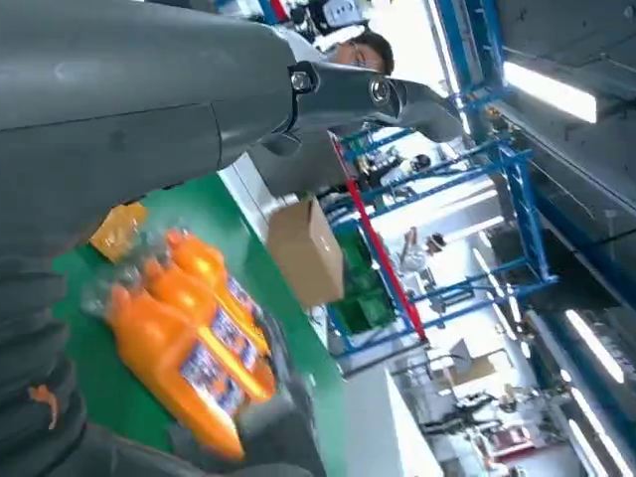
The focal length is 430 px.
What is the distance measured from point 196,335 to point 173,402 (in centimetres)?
7.4

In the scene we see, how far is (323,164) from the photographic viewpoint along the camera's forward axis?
1130 millimetres

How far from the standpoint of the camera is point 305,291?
3.442 feet

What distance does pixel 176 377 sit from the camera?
1.450ft

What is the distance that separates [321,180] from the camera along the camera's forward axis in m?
1.168

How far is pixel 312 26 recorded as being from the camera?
2975mm

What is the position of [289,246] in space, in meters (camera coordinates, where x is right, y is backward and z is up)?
(-0.062, -0.993, -0.019)

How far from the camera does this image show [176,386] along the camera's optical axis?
1.450 ft

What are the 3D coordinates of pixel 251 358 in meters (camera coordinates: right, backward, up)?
(-0.086, -0.579, -0.160)

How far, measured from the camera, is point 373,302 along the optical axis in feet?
10.064

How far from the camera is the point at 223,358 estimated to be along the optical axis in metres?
0.514

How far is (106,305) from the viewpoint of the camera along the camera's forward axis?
1.465 feet

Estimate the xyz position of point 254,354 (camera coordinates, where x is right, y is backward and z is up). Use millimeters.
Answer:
(-84, -593, -158)
